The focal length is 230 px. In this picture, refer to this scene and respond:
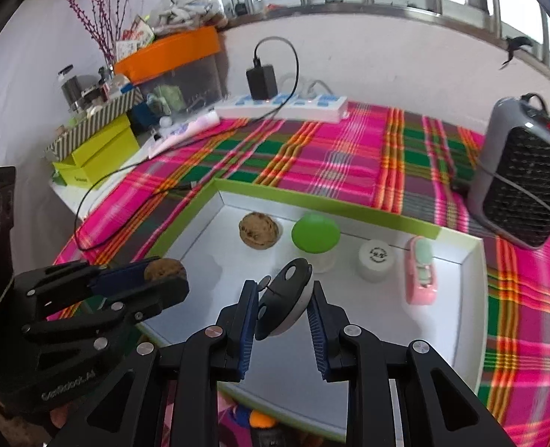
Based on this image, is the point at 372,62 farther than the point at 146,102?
No

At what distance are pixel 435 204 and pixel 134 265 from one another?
268mm

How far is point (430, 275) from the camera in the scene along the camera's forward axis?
125 mm

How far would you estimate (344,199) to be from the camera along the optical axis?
21.4cm

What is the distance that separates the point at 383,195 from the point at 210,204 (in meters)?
0.17

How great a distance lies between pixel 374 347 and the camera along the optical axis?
0.07m

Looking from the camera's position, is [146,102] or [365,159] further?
[146,102]

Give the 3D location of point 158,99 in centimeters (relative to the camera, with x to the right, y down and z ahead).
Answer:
(-28.4, -30.4, 44.6)

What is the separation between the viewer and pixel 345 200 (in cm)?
21.4

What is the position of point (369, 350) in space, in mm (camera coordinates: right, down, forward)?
(32, 43, 64)

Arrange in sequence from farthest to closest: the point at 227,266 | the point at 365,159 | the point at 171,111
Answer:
the point at 171,111 → the point at 365,159 → the point at 227,266

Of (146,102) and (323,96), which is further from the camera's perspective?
(146,102)

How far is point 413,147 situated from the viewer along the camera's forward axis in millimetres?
262

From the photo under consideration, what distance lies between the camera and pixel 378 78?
37.2 centimetres

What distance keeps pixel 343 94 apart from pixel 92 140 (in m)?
0.53

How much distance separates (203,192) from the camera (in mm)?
204

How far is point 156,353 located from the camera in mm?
63

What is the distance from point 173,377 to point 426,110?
550 mm

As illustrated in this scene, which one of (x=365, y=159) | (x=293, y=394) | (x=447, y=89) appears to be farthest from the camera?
(x=447, y=89)

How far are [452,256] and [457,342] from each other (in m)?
0.07

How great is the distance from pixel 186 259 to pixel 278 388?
0.444ft

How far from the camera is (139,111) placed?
0.46 m

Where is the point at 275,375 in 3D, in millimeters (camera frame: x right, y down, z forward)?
(0, 96, 122)
